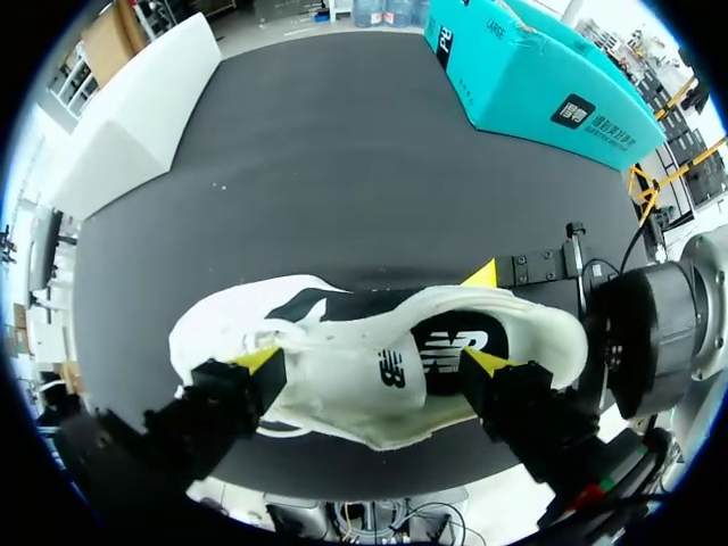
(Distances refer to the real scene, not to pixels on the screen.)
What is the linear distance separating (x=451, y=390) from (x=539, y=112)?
0.998ft

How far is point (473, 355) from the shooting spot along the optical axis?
0.088 metres

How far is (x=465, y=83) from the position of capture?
21.6 cm

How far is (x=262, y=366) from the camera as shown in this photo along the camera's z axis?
80 millimetres

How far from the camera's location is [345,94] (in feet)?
0.798

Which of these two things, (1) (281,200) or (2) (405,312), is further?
(1) (281,200)

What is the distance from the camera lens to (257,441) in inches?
6.80

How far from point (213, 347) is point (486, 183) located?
284 millimetres

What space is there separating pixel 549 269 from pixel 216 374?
0.182m

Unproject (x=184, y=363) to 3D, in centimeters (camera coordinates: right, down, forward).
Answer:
(-14.2, 7.3, 13.3)

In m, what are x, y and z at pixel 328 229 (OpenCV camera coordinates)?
(-0.036, -0.035, 0.210)

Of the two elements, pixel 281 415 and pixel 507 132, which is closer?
pixel 281 415

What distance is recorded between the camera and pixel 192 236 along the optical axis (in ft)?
0.685

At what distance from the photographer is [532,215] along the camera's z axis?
0.217m

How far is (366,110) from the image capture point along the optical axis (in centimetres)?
23.8

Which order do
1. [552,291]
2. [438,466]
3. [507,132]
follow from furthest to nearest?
[507,132], [552,291], [438,466]

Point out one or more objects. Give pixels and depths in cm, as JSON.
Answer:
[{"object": "tongue", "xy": [342, 393], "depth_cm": 11.1}, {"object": "black insole", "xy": [449, 347], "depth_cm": 15.5}]

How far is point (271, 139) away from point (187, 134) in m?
0.168
